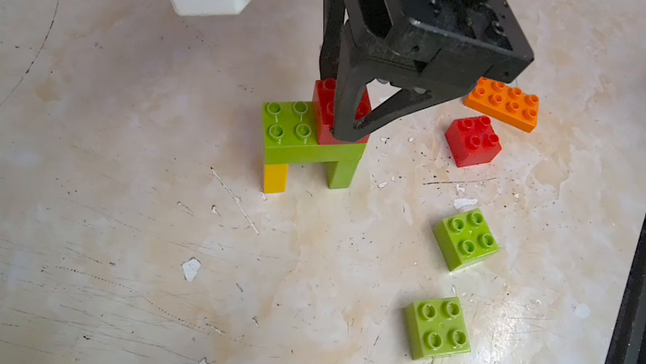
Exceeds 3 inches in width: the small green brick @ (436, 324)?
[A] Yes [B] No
B
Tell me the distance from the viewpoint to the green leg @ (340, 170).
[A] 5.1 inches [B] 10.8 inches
B
